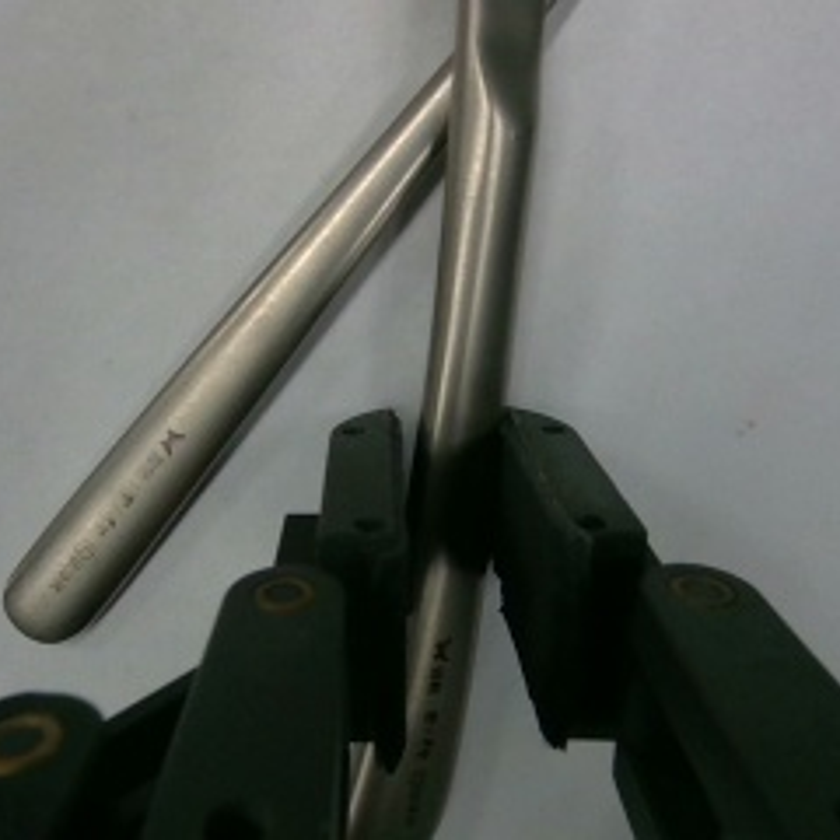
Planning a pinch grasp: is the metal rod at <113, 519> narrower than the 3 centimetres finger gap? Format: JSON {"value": true}
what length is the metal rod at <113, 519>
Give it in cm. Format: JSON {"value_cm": 9.5}
